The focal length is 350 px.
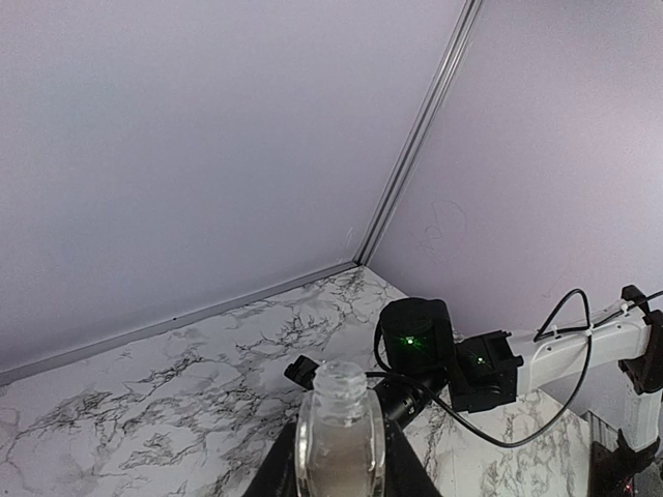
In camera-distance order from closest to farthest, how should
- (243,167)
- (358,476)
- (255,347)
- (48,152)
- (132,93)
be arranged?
(358,476) → (48,152) → (132,93) → (243,167) → (255,347)

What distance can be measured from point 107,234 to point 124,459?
10.20 inches

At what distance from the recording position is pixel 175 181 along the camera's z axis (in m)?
0.40

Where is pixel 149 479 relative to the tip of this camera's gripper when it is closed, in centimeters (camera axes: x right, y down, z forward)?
(-19.6, 18.0, 18.2)

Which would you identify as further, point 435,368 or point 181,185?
point 181,185

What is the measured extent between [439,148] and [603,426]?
80.5 centimetres

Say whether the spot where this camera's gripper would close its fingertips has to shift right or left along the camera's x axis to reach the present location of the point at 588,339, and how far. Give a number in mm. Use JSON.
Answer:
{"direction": "right", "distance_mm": 272}

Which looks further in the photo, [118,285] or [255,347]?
[255,347]

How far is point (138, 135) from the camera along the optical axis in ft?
1.08

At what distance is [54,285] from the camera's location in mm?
324

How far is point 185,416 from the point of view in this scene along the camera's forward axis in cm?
36.3

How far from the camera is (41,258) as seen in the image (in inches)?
11.68

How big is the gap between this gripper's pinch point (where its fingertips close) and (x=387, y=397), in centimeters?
26.3

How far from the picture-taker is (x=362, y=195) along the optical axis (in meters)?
0.79

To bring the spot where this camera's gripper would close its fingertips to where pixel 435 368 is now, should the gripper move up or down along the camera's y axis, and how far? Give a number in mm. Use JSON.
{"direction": "down", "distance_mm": 64}

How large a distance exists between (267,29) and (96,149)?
0.25 m

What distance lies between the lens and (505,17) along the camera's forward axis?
0.62m

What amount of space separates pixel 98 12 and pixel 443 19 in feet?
2.22

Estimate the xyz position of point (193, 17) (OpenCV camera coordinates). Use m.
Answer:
(-0.154, -0.254, 0.292)

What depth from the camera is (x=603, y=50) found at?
20.04 inches

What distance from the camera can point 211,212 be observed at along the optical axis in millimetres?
482

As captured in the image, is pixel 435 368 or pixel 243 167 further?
pixel 243 167

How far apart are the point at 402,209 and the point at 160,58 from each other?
679mm

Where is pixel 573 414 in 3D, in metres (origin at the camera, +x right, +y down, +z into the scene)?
(0.538, 0.365, 0.618)

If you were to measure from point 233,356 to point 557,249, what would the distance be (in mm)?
680

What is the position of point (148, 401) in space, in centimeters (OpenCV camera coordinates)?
(-23.0, 17.7, 35.7)

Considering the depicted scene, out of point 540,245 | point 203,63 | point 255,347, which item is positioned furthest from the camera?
point 540,245
